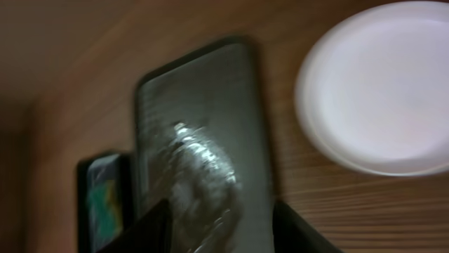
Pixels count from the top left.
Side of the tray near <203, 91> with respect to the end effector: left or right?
Looks like left.
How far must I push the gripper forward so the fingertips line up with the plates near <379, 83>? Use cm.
The plates near <379, 83>: 20.2cm.
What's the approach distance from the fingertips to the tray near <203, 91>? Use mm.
338mm ahead.
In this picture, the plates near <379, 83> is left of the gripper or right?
Right, that's it.
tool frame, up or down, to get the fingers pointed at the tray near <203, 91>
Move the gripper down.
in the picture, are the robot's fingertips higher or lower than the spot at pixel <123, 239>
The robot's fingertips are higher in the picture.
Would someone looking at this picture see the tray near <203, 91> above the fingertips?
Yes.
